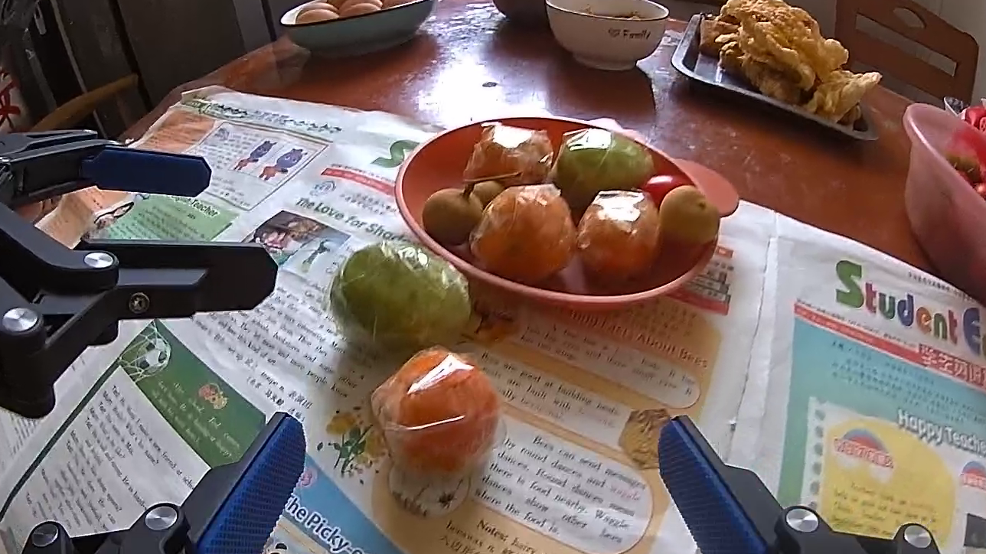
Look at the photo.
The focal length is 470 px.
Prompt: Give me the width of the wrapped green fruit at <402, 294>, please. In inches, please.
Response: Best guess: 2.0 inches.

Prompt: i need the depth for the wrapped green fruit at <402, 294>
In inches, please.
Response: The depth is 6.4 inches.

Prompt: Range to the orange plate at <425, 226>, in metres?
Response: Around 0.206 metres.

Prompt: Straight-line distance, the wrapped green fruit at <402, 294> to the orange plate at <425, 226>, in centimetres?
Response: Around 5.3 centimetres.

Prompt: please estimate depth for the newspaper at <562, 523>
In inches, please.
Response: The depth is 5.4 inches.

